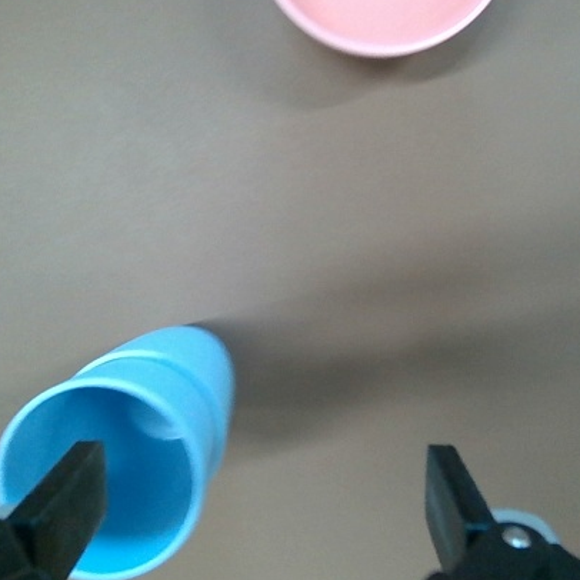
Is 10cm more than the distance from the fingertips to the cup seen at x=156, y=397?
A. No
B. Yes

B.

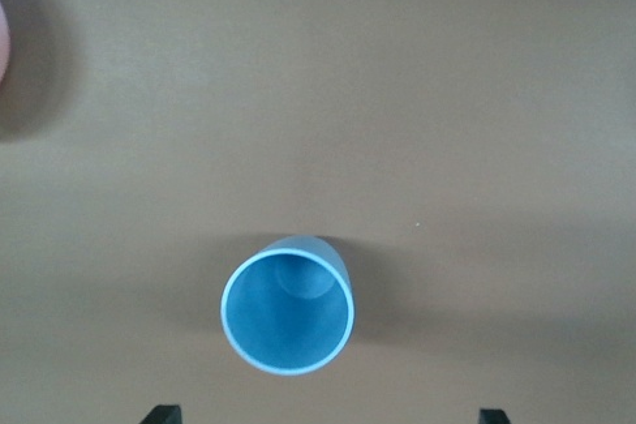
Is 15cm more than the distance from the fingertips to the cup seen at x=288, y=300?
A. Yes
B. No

B.

